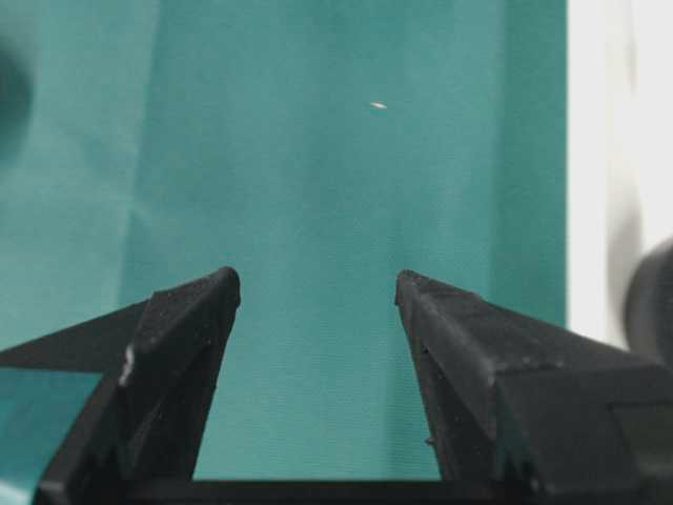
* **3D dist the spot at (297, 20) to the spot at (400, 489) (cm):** 21.4
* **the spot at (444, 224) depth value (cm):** 24.5
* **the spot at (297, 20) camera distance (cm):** 25.8
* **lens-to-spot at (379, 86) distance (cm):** 25.5
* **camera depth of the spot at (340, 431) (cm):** 22.9
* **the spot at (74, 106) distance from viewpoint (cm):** 24.6
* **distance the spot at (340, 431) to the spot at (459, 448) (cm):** 11.4
